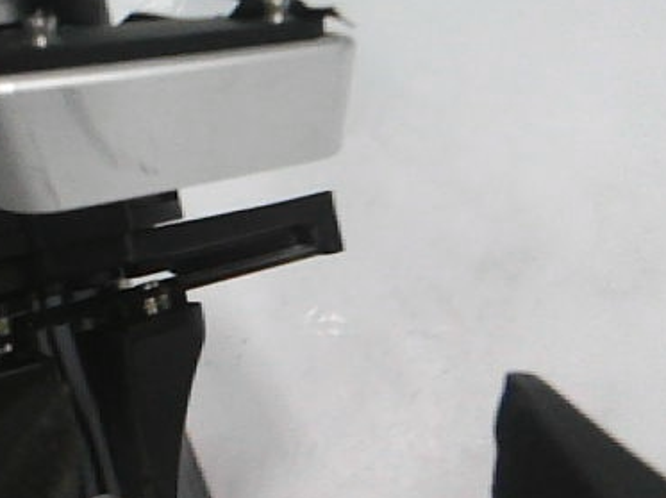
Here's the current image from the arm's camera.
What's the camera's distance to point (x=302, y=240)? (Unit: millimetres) Around 250 millimetres.
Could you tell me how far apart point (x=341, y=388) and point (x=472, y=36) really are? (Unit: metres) About 0.194 metres apart.
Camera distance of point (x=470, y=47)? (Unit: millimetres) I'd estimate 445 millimetres.
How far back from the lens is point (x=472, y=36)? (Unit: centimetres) Close to 44.9 centimetres.
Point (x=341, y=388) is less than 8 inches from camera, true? no
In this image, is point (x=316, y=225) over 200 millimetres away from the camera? yes
